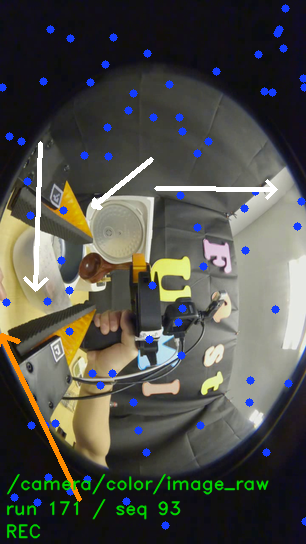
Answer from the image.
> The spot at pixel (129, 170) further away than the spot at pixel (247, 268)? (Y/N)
N.
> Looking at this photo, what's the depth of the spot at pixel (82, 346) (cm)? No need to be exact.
17
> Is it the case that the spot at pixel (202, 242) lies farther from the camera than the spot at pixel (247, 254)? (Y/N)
N.
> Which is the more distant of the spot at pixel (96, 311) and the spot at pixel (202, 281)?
spot at pixel (202, 281)
